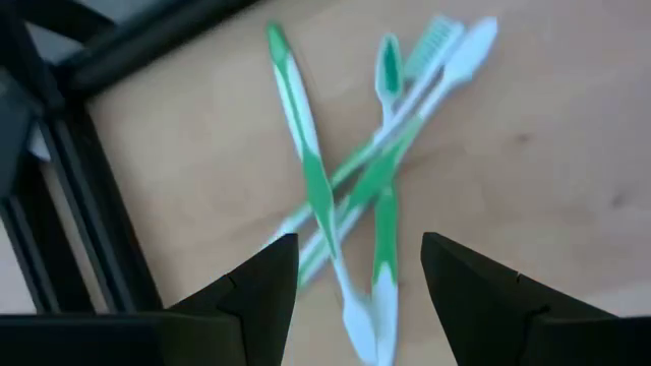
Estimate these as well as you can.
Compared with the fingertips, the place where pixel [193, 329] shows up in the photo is lower.
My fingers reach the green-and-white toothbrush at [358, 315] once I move 7 millimetres to the right, 78 millimetres down and 55 millimetres forward.
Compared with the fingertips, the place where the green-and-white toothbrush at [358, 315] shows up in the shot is lower.
